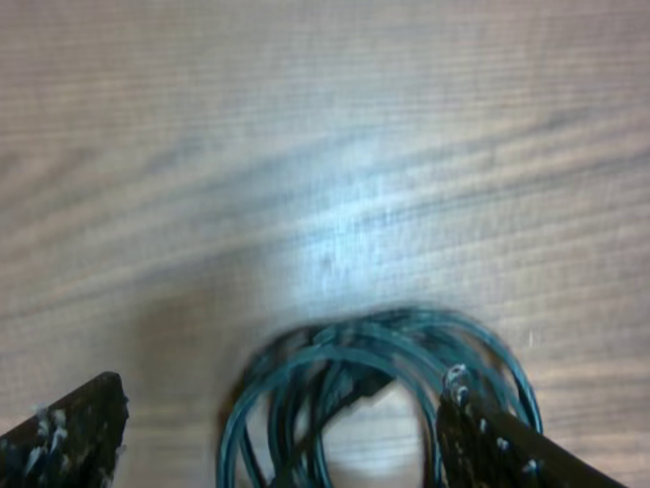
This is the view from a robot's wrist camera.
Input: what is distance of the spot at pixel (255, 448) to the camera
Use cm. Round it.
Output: Roughly 20 cm.
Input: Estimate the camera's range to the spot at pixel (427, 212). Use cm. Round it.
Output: Approximately 21 cm.
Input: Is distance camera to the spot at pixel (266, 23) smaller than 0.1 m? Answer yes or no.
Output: No.
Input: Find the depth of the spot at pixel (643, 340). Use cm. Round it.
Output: Close to 22 cm.
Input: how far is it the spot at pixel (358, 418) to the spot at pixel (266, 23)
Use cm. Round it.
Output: It comes to 19 cm.
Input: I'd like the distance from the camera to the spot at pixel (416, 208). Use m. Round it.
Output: About 0.21 m.
